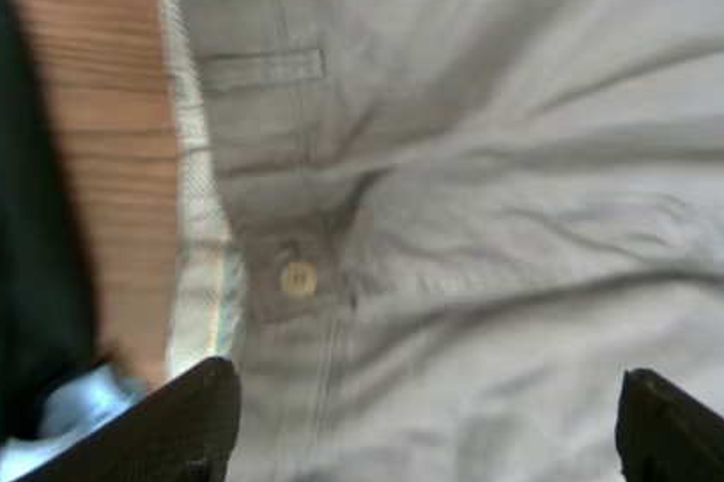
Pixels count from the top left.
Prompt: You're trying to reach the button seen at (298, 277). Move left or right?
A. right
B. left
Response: B

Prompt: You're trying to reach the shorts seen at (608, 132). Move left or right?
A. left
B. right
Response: B

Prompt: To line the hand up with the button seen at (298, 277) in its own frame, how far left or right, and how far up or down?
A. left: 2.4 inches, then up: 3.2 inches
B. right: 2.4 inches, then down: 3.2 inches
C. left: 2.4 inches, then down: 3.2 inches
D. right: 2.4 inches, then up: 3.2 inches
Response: C

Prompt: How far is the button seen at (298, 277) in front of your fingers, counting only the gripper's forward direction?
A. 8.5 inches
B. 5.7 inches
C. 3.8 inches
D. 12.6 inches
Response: B

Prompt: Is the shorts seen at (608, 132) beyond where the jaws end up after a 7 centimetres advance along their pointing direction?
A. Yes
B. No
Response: A

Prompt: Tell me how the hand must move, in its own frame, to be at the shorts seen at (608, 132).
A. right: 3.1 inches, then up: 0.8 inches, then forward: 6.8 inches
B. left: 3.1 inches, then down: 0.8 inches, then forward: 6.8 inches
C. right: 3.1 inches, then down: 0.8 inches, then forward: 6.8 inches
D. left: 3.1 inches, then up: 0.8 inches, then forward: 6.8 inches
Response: C

